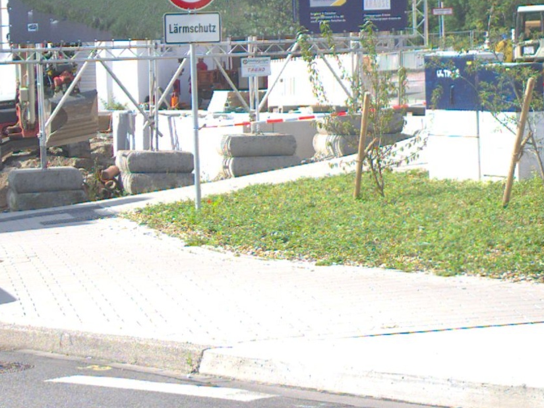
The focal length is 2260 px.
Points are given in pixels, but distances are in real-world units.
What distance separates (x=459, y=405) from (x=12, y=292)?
616cm

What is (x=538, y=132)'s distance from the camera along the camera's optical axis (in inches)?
871

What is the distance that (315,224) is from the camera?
741 inches

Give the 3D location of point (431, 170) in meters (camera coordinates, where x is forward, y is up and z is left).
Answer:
(25.21, 0.38, -1.77)

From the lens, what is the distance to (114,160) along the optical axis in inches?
1563

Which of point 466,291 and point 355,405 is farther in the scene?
point 466,291

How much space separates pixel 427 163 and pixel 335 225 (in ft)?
25.8

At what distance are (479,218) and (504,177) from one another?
433 centimetres

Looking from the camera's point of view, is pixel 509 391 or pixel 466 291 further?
pixel 466 291

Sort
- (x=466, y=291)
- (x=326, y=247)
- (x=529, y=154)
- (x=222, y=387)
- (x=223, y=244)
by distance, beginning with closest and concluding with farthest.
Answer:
(x=222, y=387) < (x=466, y=291) < (x=326, y=247) < (x=223, y=244) < (x=529, y=154)

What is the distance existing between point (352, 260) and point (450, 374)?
5.21m

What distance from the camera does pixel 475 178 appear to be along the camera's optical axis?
23.0m

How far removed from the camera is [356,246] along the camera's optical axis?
54.8 ft

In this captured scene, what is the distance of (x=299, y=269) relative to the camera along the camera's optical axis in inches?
620

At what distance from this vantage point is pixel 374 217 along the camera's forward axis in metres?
19.1

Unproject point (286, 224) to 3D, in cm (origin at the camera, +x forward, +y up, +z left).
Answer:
(1920, -17, -12)

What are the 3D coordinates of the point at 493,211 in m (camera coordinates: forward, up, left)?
(18.65, -0.06, -1.82)

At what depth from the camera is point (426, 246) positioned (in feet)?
52.9

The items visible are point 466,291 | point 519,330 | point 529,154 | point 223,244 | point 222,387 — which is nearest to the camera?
point 222,387

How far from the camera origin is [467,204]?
1954 centimetres

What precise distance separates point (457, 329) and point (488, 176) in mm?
10355

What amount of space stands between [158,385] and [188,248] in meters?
6.45

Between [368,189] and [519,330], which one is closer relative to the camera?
[519,330]
